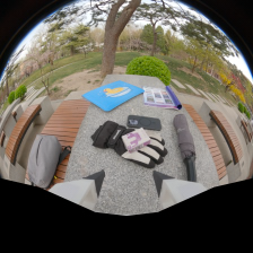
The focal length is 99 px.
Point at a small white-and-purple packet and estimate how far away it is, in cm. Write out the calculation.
Pixel: (134, 139)
Endpoints: (125, 145), (146, 134)
Size in pixels = √((146 − 125)² + (145 − 134)²) = 24 px
Actual size ≈ 7.3 cm
Distance = focal length × actual size ÷ size in pixels = 99 × 7.3 ÷ 24 = 30.1 cm
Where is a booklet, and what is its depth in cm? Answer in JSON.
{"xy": [159, 97], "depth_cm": 60.0}
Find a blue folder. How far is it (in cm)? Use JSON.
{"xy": [113, 94], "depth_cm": 55.0}
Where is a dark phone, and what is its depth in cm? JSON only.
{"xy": [144, 122], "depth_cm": 41.6}
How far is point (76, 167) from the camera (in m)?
0.264
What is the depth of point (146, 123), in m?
0.412
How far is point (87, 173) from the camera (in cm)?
25.7
